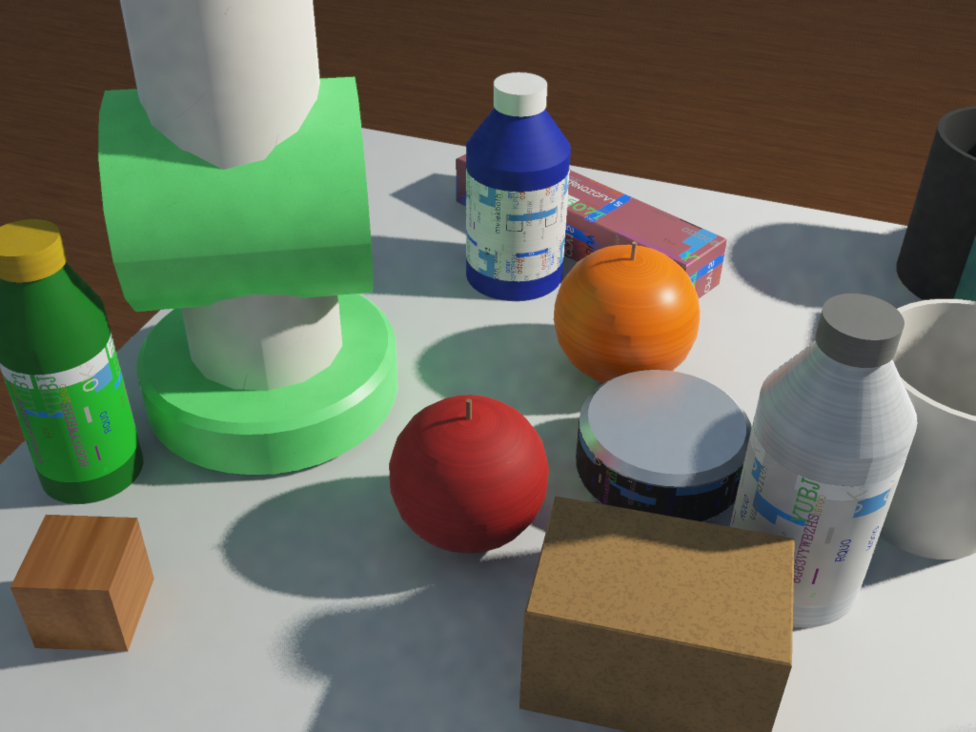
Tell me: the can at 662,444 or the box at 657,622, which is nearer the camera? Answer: The box, it seems.
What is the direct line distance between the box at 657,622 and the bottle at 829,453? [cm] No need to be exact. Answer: The distance is about 9 cm.
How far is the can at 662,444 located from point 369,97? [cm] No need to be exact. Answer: roughly 224 cm
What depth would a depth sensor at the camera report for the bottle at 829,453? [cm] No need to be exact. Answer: I'd say 41 cm.
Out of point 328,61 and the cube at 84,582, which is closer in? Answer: The nearer one is the cube at 84,582.
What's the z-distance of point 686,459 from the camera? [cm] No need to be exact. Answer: Estimated at 50 cm.
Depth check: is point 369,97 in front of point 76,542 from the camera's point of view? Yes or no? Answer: no
